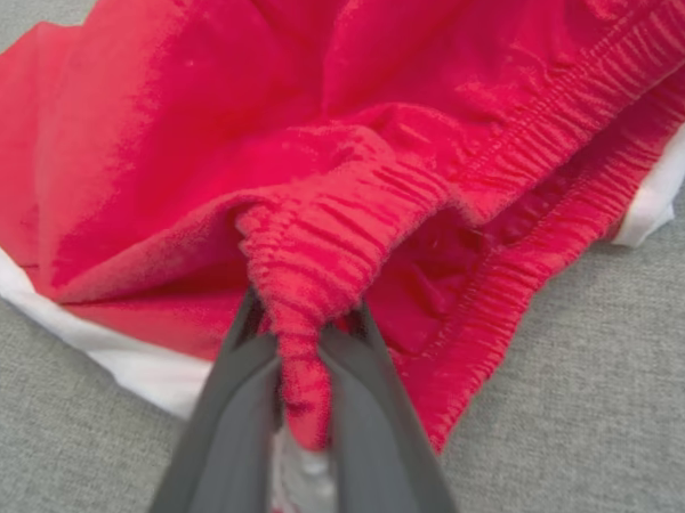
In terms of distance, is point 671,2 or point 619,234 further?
point 619,234

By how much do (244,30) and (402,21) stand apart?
0.143ft

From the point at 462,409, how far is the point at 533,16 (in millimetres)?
108

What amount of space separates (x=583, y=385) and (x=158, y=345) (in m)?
0.114

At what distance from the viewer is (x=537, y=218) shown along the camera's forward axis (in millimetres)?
168

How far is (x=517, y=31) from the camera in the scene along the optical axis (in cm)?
15.7

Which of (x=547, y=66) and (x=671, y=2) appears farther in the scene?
(x=547, y=66)

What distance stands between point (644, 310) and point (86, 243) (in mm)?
157

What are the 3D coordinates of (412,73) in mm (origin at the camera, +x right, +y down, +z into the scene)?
(21, -55, 168)

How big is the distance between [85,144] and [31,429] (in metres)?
0.094

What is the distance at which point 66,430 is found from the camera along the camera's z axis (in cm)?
17.1

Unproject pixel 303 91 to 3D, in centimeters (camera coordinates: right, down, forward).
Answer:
(-1.2, -5.1, 17.2)

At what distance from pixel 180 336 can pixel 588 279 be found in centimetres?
11.8

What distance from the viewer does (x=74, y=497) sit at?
0.161 m

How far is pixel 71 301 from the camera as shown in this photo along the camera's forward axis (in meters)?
0.156

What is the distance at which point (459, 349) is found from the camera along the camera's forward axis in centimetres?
15.8

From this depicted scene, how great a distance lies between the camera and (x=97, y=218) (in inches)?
5.93

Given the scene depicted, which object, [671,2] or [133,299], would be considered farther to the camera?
[133,299]

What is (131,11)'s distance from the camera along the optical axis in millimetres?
145

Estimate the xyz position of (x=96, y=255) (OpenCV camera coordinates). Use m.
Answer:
(-0.070, 0.000, 0.154)

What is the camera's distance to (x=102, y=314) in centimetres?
15.5
